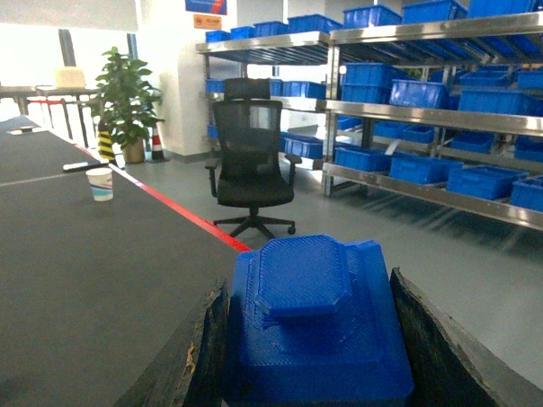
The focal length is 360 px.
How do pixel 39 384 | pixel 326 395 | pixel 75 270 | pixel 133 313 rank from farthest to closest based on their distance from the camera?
pixel 75 270 → pixel 133 313 → pixel 39 384 → pixel 326 395

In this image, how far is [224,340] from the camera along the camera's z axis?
8.6 centimetres

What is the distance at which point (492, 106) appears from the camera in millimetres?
2312

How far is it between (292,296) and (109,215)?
1020 mm

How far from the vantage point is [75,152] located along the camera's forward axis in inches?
67.73

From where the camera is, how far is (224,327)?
0.284 ft

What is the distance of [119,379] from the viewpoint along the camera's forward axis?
0.46 metres

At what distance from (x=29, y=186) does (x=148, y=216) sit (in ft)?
1.77

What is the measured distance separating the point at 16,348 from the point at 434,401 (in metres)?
0.61

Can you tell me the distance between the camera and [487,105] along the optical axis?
232.9 centimetres

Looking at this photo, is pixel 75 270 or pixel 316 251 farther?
pixel 75 270

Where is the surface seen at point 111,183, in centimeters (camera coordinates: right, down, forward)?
(-48.2, -5.9, 109.8)

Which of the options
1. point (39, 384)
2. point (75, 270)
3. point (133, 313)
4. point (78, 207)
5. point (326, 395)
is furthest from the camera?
point (78, 207)

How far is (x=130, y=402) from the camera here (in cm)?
6.2

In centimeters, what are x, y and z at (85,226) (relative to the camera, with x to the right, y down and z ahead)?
(-47.0, 6.0, 92.3)

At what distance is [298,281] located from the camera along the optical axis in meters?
0.08

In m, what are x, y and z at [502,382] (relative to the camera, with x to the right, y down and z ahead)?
(0.040, 0.031, 0.061)

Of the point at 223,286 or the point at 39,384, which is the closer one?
the point at 223,286

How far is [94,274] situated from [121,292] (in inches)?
3.87

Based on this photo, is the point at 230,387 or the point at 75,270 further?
the point at 75,270

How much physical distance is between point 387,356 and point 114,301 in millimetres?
637

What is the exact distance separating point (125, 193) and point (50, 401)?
803 mm

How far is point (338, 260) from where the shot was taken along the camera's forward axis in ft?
0.28
